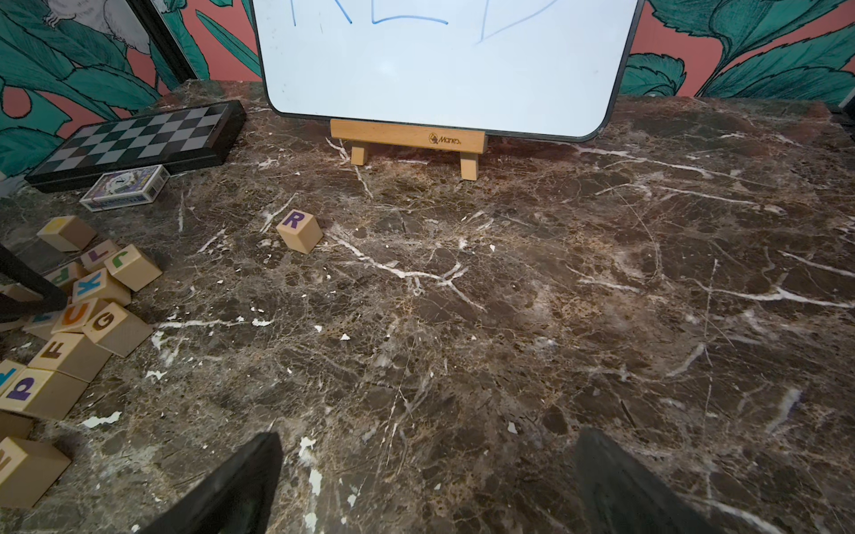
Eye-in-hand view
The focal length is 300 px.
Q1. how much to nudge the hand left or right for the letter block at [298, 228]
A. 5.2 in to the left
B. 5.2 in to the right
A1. A.

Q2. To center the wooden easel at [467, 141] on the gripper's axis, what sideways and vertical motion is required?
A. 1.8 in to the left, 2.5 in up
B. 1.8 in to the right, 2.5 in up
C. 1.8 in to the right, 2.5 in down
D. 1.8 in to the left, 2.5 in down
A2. B.

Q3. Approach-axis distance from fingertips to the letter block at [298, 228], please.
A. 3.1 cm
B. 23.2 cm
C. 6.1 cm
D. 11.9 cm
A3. B.

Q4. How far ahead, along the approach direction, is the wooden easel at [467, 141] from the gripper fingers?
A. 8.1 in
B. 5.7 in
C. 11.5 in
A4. C.

